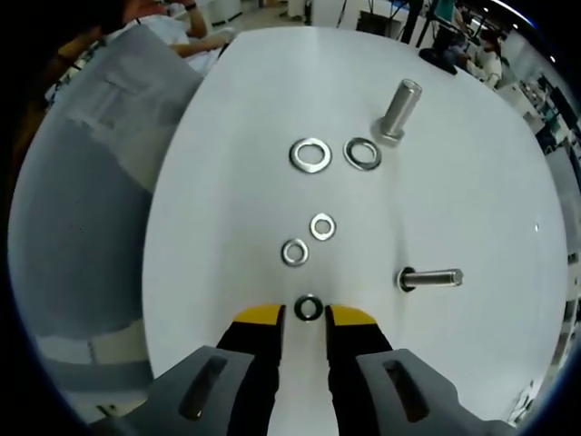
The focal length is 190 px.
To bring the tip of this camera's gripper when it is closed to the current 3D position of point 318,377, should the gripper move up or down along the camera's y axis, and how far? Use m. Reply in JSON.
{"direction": "down", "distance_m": 0.050}

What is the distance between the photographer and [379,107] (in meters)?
0.17

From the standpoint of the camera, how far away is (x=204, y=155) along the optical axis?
156 mm

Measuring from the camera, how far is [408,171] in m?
0.15

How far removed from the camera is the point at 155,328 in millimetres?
112

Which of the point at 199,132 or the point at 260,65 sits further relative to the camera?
the point at 260,65

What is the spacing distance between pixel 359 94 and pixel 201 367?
0.856 feet

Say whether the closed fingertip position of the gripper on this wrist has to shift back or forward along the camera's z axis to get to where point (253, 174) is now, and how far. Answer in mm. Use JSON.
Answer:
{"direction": "forward", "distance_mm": 23}

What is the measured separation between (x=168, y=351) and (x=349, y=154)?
9.04 inches

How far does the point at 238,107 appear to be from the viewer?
17.4 cm

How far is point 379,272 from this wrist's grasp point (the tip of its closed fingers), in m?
0.06

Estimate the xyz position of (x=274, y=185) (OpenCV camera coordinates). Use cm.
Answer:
(-1.8, -2.8, 14.5)

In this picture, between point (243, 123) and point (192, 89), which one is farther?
point (192, 89)

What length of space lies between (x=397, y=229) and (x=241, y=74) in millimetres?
263

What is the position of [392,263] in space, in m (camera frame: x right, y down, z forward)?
(0.070, 0.031, 0.127)

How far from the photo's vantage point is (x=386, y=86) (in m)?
0.19

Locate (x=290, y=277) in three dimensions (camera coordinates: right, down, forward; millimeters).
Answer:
(-4, 38, 126)

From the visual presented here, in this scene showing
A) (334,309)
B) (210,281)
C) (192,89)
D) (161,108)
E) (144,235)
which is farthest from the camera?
(192,89)

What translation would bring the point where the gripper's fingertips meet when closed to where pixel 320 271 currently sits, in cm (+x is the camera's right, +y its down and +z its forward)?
(1.2, -2.8, 0.2)

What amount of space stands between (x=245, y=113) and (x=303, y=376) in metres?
0.24

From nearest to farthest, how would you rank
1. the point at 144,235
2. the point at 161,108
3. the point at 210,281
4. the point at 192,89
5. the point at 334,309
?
the point at 334,309
the point at 210,281
the point at 144,235
the point at 161,108
the point at 192,89

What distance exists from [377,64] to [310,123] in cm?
19.6

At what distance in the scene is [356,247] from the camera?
0.13 meters

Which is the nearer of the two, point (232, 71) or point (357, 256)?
point (357, 256)

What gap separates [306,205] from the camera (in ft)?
0.46

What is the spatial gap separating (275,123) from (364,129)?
85 mm

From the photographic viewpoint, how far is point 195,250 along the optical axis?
13.2 cm
